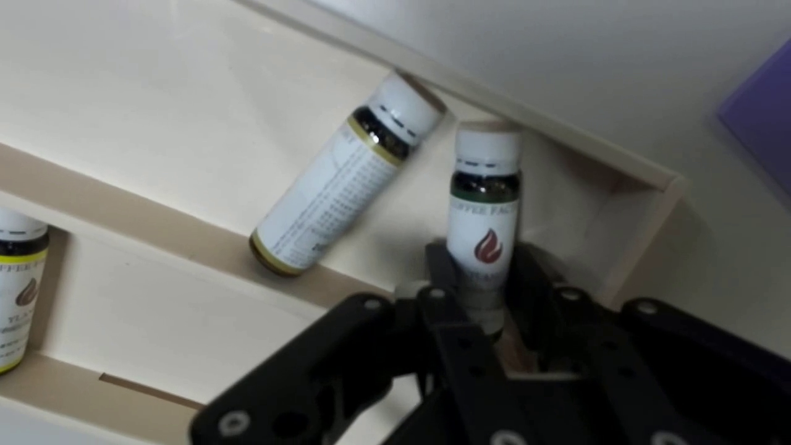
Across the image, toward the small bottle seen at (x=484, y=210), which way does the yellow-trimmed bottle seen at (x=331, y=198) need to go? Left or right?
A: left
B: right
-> B
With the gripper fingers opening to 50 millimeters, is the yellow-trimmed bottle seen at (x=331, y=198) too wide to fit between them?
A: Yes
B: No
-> B
